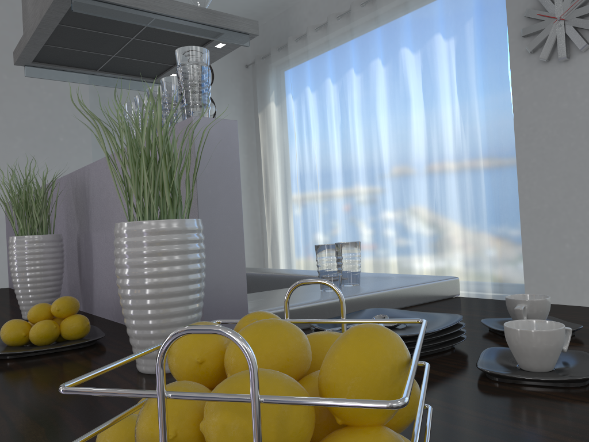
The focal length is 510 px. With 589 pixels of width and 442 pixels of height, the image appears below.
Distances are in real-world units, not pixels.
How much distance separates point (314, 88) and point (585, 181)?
2786 millimetres

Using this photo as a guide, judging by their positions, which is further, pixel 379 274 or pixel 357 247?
pixel 379 274

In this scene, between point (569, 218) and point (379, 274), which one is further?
point (569, 218)

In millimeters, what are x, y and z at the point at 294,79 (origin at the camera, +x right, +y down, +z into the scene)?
(3, -1494, 5395)

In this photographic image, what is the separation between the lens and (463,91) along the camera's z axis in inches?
151

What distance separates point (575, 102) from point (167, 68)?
2478 mm

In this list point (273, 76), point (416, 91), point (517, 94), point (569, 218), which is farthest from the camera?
point (273, 76)

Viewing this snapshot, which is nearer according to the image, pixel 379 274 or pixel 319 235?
pixel 379 274

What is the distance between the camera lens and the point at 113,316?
1379 millimetres

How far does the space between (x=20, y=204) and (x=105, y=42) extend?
1.35m

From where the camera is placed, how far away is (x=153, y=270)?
0.79m

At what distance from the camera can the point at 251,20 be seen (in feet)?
8.10

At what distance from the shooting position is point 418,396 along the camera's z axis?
1.23 ft

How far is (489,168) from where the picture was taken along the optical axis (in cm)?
368

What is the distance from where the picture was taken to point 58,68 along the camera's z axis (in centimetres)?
281

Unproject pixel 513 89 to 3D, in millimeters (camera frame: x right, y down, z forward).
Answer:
(1486, -890, 3453)

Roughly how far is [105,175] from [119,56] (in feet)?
5.13

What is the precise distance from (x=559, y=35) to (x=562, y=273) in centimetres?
148

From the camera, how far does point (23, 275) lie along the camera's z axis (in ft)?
4.80

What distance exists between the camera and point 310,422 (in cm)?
27

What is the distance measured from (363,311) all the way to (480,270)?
3055mm

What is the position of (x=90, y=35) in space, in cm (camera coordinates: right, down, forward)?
(-96, -87, 240)

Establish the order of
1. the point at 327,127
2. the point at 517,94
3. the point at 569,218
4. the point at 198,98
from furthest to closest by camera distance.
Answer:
the point at 327,127
the point at 517,94
the point at 569,218
the point at 198,98
